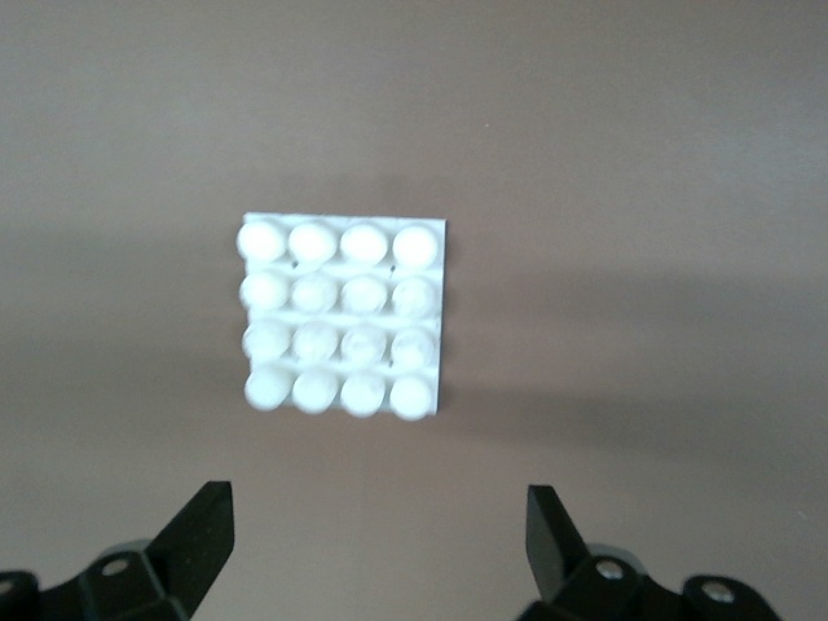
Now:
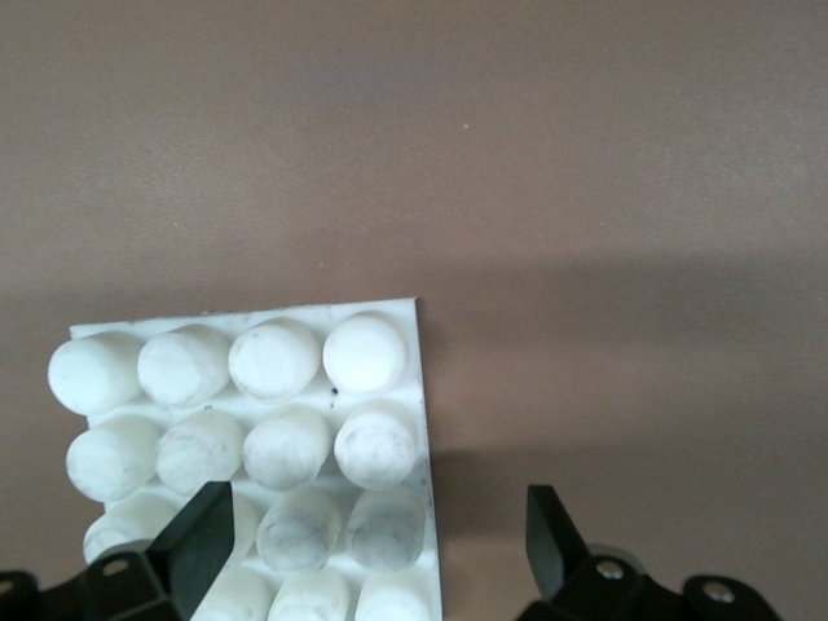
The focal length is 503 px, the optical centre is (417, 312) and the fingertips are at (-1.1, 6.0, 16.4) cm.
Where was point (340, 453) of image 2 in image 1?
[395, 299]
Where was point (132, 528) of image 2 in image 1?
[275, 329]
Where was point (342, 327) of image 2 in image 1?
[404, 230]
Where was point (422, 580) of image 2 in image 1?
[429, 379]
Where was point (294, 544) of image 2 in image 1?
[363, 346]
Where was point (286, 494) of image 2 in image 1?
[362, 319]
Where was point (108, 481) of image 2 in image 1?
[265, 300]
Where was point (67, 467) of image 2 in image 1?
[239, 292]
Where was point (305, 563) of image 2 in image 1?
[367, 359]
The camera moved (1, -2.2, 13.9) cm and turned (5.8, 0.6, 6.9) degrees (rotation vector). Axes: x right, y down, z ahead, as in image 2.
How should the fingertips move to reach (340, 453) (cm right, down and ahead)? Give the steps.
Match in image 1: (395, 299)
Lens distortion: small
Corrected for the turn = (395, 299) rotated by (-5.8, -0.6, -6.9) degrees = (391, 353)
Shift in y = 353 - 453 = -100 px
Pixels from centre = 353 - 312 = 41 px
Depth = (focal length · move down - pixels from centre · move ahead) / shift = (503 · (-2.2) - 41 · 13.9) / (-100) = (-1106.6 - 569.9) / (-100) = -1676.5 / (-100) = 16.8 cm
Right of the camera = (x - centre x) · depth / focal length = (340 - 417) · 16.8 / 503 = -2.6 cm
Down from the camera = (y - centre y) · depth / focal length = (453 - 312) · 16.8 / 503 = 4.7 cm
Offset = (right, down, depth) - fingertips = (-2.6, 4.7, 16.8) - (-1.1, 6.0, 16.4) = (-1.5, -1.3, 0.4) cm
Would closing now pinch that exact spot? maybe
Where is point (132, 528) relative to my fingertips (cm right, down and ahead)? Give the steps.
Match in image 1: (275, 329)
Lens distortion: small
Corrected for the turn = (275, 329) rotated by (-5.8, -0.6, -6.9) degrees = (274, 398)
Shift in x = 274 - 132 = 142 px
Pixels from centre = 274 - 417 = -143 px
Depth = (focal length · move right - pixels from centre · move ahead) / shift = (503 · 1 - (-143) · 13.9) / 142 = (503 - (-1987.7)) / 142 = 2490.7 / 142 = 17.5 cm
Right of the camera ≈ -10.1 cm
Down from the camera ≈ 7.6 cm
Offset = (right, down, depth) - fingertips = (-10.1, 7.6, 17.5) - (-1.1, 6.0, 16.4) = (-9.0, 1.6, 1.1) cm
Would closing now pinch that exact spot? no
